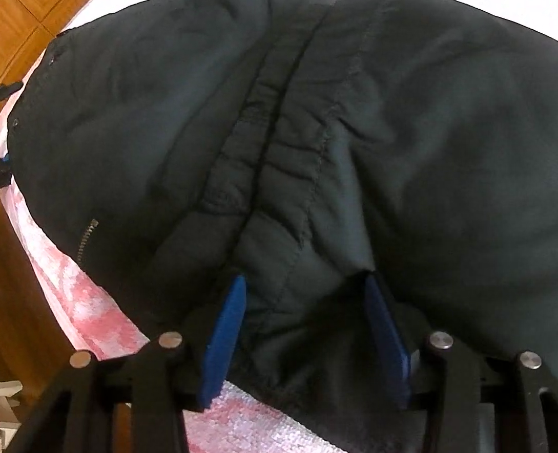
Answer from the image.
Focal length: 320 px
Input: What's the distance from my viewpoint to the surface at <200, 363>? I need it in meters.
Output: 0.075 meters
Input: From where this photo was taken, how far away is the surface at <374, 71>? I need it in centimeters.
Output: 12.9 centimeters
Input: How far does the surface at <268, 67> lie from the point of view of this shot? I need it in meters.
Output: 0.161 meters
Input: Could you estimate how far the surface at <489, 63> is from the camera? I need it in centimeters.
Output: 11.2 centimeters
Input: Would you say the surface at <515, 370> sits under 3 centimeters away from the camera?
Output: no
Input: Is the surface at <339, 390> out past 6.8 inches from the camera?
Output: no
